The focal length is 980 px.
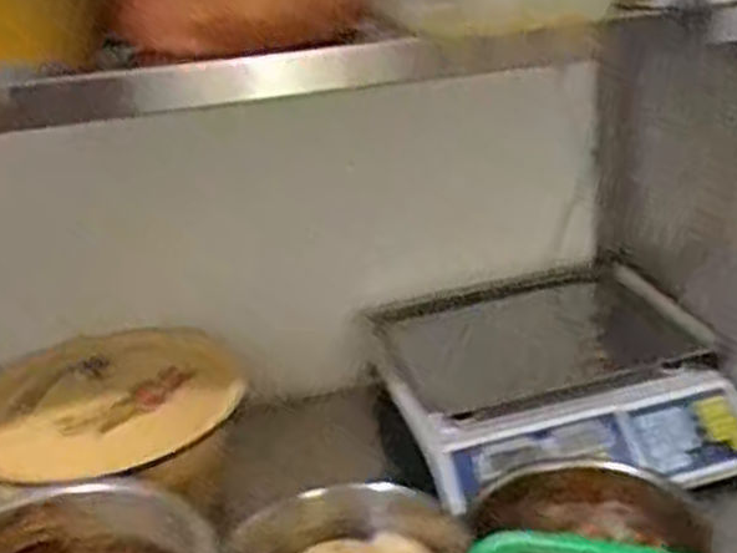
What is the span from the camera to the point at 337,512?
2.496 feet

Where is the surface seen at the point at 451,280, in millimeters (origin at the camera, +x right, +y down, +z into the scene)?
(94, 5, 1101)

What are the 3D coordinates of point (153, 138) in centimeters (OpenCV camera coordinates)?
(-17.3, -11.1, 80.0)

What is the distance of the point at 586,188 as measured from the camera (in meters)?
1.092

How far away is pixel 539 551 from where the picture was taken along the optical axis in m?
0.645

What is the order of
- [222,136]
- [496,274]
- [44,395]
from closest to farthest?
[44,395]
[222,136]
[496,274]

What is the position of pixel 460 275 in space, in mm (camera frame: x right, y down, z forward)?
(104, -1, 1104)

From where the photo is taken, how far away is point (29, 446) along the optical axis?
0.836 metres

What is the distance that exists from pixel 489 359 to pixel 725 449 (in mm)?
313

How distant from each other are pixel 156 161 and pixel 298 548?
326mm

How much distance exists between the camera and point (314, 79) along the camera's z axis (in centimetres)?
91.9

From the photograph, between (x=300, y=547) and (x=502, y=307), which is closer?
(x=300, y=547)

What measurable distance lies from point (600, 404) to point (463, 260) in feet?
0.752

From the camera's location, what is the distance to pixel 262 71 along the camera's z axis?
0.864 m

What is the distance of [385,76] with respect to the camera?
37.71 inches

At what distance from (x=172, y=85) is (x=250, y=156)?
141 mm

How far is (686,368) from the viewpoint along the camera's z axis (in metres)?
1.000

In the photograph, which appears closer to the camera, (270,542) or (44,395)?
(270,542)

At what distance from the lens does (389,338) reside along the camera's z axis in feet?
3.626

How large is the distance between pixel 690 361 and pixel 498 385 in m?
0.241

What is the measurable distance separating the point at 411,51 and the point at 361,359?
351 mm

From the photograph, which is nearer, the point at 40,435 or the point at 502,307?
the point at 40,435

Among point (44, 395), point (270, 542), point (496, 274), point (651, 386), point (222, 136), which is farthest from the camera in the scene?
point (496, 274)
